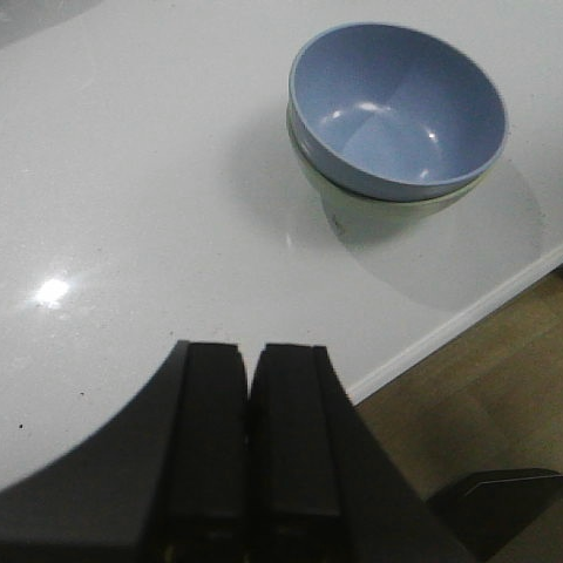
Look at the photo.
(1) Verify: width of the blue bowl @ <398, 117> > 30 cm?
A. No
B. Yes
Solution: A.
